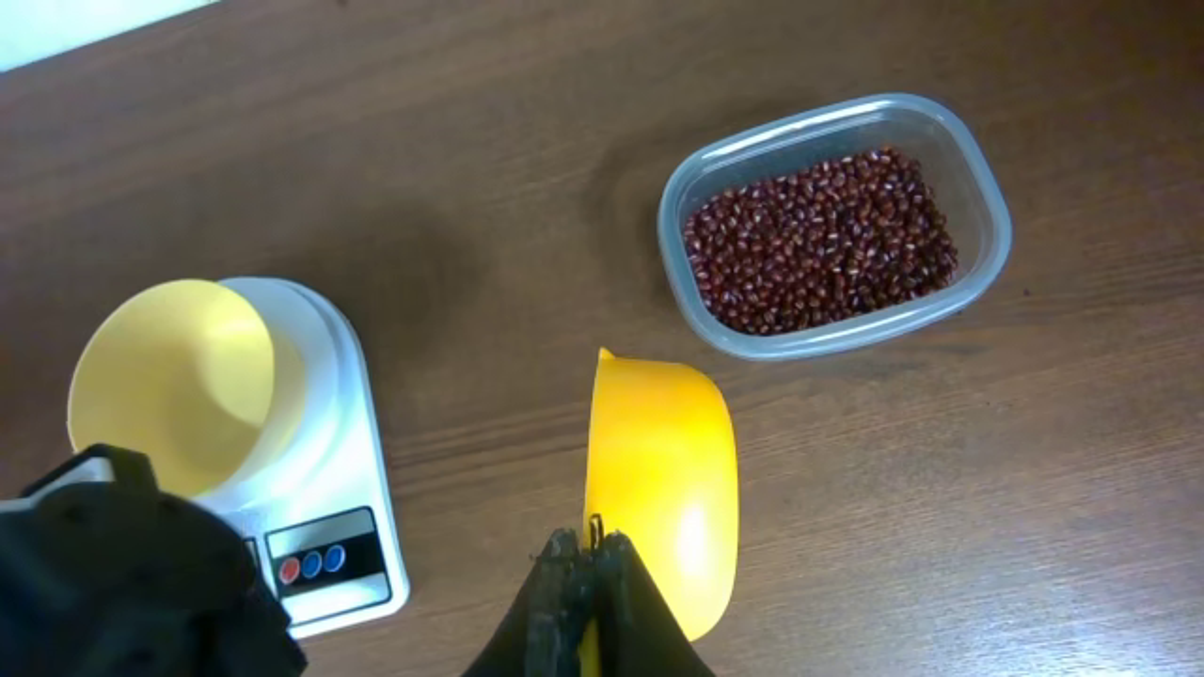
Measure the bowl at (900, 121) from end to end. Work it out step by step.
Physical span ≈ 16.3 cm
Opposite edges: (670, 279), (994, 180)
Span in the image = √((994 - 670)² + (279 - 180)²) = 339 px
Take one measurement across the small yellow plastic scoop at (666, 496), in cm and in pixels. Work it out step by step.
Physical span ≈ 2.7 cm
Opposite edges: (585, 491), (735, 501)
Span in the image = √((735 - 585)² + (501 - 491)²) = 150 px
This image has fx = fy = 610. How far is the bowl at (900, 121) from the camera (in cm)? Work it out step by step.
Depth = focal length · physical span / span in the image = 610 · 16.3 / 339 = 29.3 cm
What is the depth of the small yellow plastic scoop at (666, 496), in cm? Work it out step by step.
Depth = focal length · physical span / span in the image = 610 · 2.7 / 150 = 11.0 cm
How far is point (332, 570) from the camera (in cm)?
34.8
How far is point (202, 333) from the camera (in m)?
0.36
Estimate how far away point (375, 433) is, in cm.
36.8
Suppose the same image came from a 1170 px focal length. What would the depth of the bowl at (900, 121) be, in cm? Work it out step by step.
Depth = focal length · physical span / span in the image = 1170 · 16.3 / 339 = 56.3 cm
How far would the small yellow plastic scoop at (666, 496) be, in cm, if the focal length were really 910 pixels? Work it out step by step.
Depth = focal length · physical span / span in the image = 910 · 2.7 / 150 = 16.4 cm
